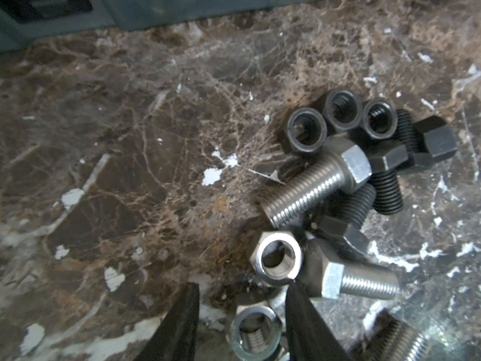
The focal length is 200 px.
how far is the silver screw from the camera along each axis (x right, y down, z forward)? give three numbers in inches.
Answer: [1.3, 0.1, 3.6]
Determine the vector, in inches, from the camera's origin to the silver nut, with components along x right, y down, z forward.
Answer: [0.3, 2.8, 4.0]
